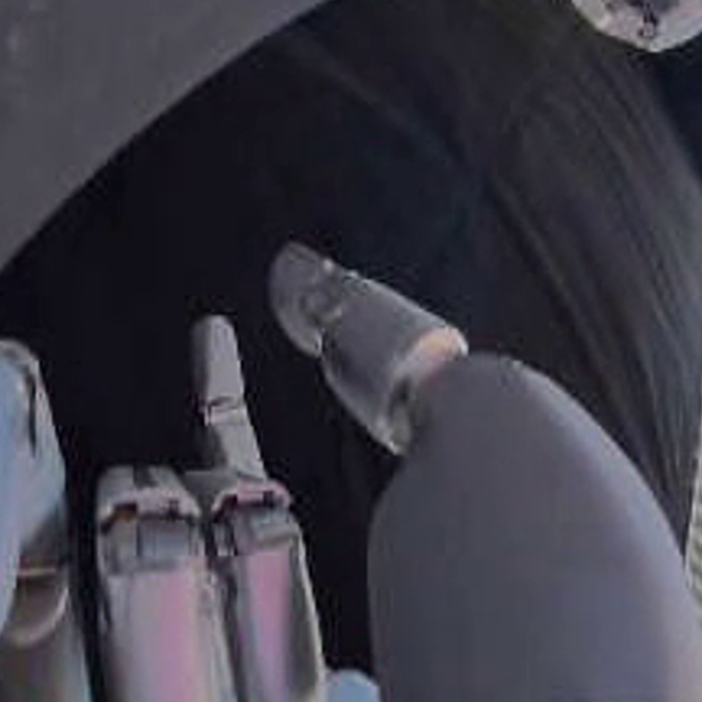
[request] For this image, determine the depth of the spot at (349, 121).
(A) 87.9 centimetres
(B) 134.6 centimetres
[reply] (A)
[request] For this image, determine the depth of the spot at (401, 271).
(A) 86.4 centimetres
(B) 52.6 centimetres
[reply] (A)
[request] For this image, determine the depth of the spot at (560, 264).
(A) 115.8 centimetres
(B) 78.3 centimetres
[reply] (A)
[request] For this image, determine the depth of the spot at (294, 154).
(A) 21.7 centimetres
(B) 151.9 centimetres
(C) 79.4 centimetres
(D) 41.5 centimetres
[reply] (C)
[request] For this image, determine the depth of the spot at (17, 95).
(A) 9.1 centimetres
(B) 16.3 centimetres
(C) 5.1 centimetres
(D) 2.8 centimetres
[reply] (B)
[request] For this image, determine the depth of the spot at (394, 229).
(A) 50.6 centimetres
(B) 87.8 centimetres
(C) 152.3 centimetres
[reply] (B)
